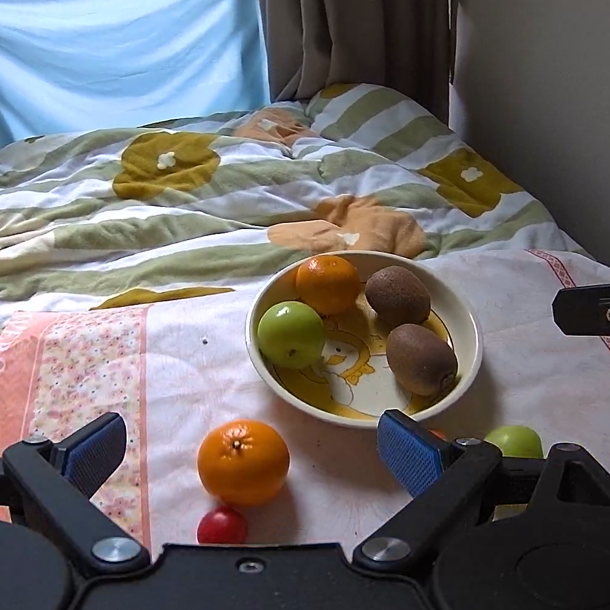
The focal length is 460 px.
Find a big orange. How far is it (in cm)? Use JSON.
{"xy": [243, 457], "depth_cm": 28.2}
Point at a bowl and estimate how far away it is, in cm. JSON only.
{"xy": [348, 388], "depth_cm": 36.4}
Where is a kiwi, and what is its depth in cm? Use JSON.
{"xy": [423, 364], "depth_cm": 33.1}
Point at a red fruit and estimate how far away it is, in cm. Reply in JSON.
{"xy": [222, 527], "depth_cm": 27.1}
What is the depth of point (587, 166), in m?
0.84
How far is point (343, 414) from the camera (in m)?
0.35
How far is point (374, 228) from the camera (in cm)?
80.5
